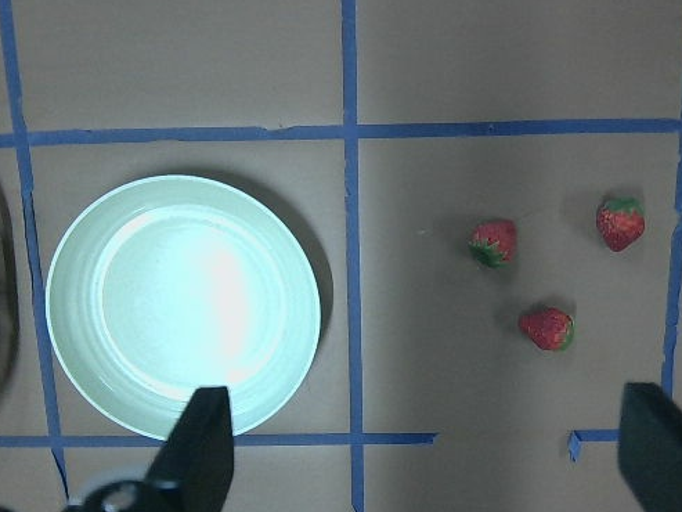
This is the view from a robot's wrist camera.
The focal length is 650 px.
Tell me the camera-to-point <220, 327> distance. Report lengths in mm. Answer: approximately 490 millimetres
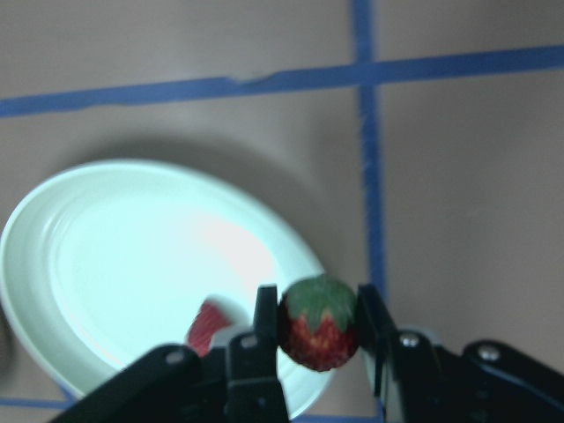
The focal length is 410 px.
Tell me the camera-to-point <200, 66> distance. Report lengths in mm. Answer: approximately 193 millimetres
